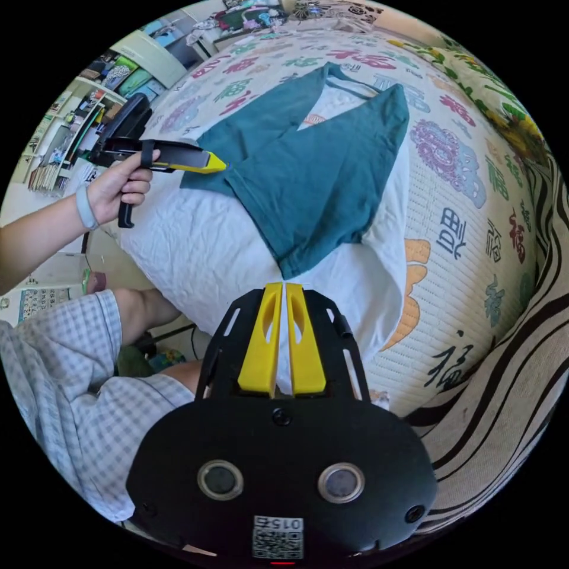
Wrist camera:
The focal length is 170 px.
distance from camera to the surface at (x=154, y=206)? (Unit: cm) 28.2 centimeters
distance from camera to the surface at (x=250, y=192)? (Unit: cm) 22.3 centimeters
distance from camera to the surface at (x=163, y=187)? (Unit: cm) 27.6 centimeters
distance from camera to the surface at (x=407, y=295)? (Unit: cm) 18.1 centimeters
